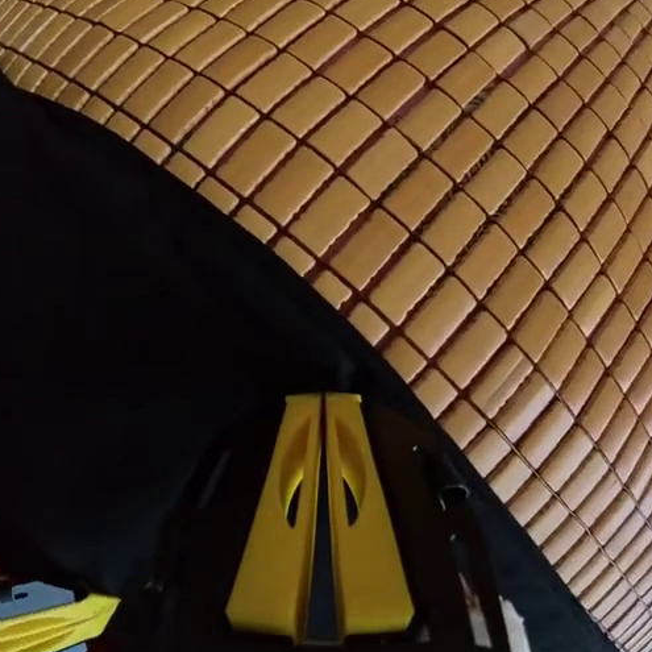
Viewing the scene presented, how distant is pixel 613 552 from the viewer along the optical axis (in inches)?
7.64

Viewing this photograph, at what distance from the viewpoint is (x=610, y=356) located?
0.199 metres

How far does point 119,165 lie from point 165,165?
24mm

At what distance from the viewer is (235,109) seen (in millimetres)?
182

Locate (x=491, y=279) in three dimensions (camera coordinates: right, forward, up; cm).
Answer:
(9.0, 19.1, 2.7)

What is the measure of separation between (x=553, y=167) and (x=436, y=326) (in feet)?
0.420

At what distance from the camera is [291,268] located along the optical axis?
175 mm

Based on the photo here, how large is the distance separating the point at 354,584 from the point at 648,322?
0.268 m

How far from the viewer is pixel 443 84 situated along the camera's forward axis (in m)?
0.190

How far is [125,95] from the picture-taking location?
0.178 m

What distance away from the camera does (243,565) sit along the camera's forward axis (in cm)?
5.9

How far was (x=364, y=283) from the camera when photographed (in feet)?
0.608

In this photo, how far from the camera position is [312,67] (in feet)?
0.608

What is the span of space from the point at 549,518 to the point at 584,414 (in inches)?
2.82

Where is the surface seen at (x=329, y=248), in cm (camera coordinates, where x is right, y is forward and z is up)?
(0.2, 18.5, 3.9)

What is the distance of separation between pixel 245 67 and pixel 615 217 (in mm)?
242

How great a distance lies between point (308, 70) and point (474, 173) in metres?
0.107

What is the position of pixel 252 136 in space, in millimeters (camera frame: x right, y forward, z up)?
(-37, 182, 100)
